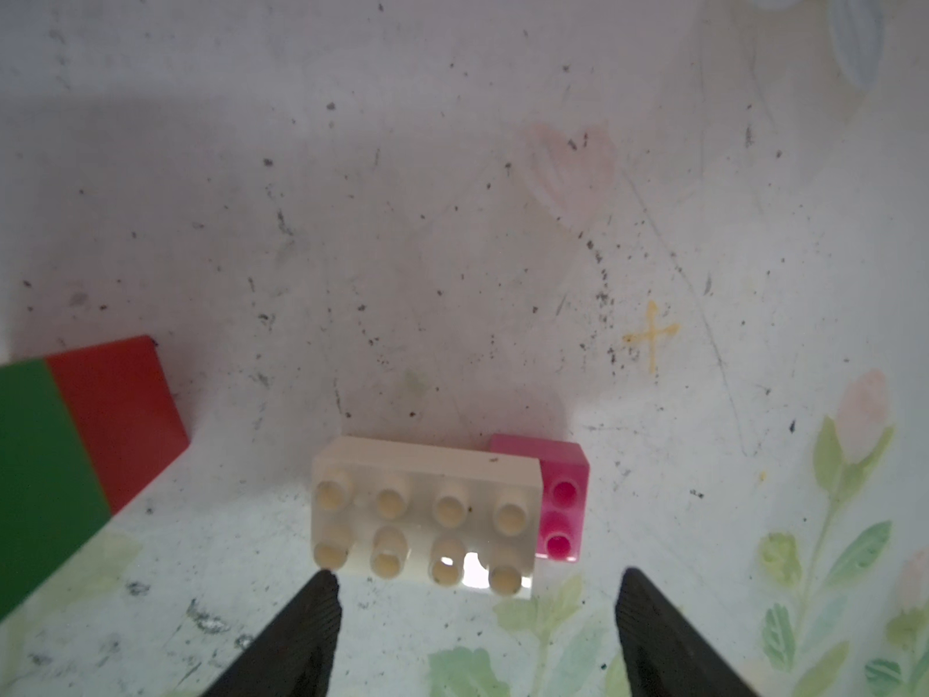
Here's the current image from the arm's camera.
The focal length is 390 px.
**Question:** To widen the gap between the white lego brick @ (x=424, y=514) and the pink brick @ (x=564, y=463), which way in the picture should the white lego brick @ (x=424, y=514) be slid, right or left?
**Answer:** left

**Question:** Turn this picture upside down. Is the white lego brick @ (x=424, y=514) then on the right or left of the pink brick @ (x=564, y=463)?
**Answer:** right

